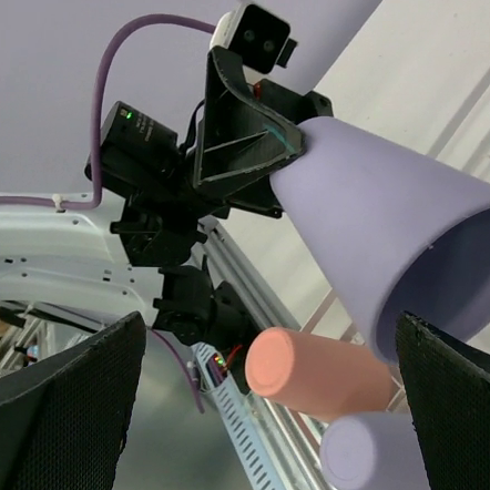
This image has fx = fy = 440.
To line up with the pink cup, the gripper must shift right.
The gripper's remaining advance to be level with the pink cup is 83 mm.
